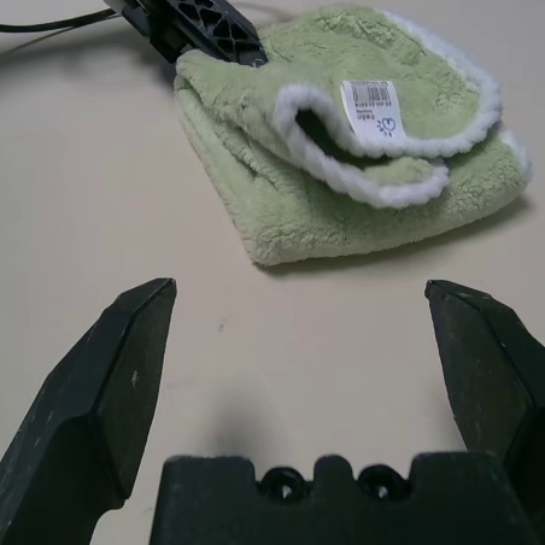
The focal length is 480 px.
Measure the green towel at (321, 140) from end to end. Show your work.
Physical span ≈ 13.3 cm
Opposite edges: (212, 177), (494, 83)
Span in pixels = √((494 − 212)² + (177 − 83)²) = 297 px
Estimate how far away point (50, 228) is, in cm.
21.0
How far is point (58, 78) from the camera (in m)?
0.305
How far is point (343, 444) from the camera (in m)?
0.144
